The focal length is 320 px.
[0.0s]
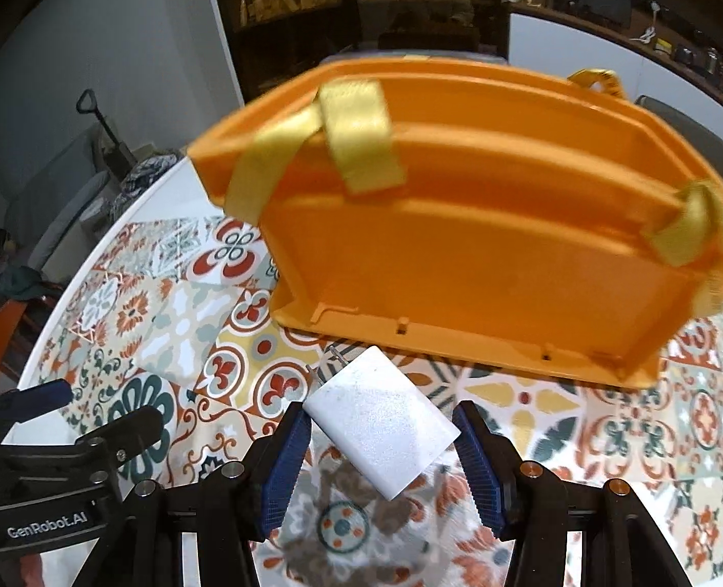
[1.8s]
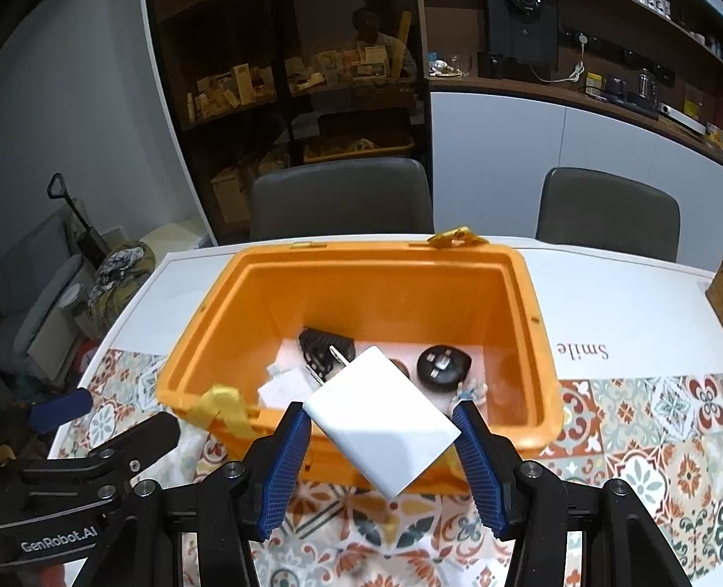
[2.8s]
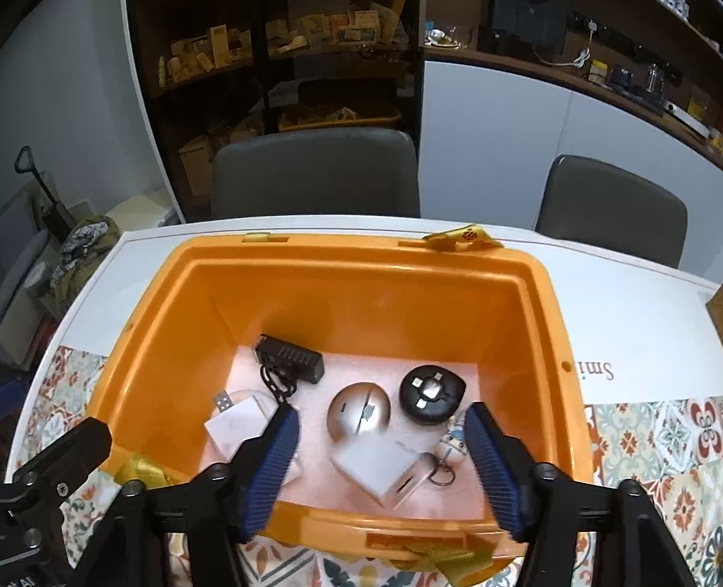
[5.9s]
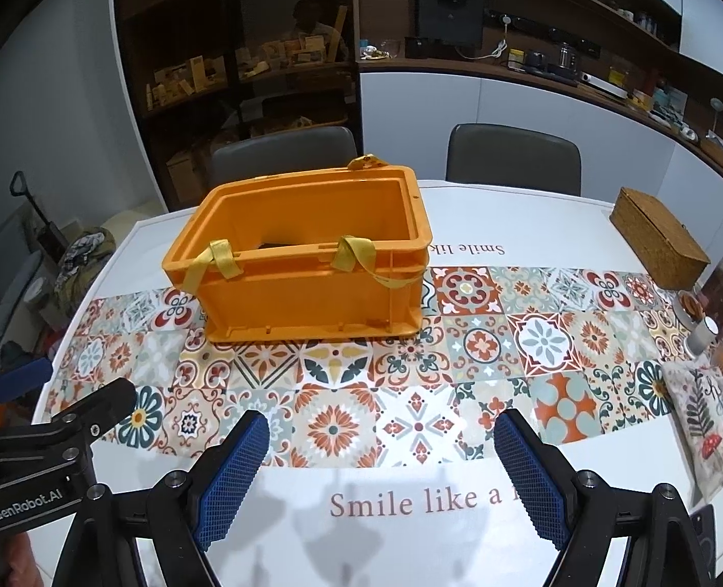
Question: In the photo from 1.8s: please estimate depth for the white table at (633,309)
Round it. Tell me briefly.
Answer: 37 centimetres.

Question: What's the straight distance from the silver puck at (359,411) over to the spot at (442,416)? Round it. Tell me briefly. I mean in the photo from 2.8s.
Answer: I get 7 centimetres.

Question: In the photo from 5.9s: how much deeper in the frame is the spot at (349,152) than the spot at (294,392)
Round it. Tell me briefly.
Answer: The gap is 36 centimetres.

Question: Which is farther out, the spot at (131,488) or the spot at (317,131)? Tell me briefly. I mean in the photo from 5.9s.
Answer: The spot at (317,131), by depth.

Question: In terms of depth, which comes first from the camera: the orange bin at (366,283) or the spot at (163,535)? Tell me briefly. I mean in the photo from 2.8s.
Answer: That's the spot at (163,535).

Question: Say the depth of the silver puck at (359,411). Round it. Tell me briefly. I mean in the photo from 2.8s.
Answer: Depth: 24 centimetres.

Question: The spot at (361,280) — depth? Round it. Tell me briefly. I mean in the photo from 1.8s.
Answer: Approximately 32 centimetres.

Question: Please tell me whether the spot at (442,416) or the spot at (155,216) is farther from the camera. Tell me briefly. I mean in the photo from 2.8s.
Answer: The spot at (155,216) is deeper.

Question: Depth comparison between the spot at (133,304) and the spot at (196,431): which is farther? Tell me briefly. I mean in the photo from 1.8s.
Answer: The spot at (133,304).

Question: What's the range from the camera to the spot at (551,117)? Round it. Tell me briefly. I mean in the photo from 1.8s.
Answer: Maybe 67 centimetres.

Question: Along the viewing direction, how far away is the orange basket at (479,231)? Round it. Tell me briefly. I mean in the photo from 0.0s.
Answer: Approximately 11 centimetres.

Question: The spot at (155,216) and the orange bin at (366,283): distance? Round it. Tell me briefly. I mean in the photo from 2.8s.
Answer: That's roughly 126 centimetres.

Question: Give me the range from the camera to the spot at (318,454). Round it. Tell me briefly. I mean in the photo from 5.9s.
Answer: It's roughly 29 centimetres from the lens.

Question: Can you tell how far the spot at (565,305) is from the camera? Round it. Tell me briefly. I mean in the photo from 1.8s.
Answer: I'd say 40 centimetres.

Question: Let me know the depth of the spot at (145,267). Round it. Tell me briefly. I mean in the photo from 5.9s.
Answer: The depth is 56 centimetres.

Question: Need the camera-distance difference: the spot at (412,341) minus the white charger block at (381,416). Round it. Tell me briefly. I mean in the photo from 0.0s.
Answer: By about 9 centimetres.

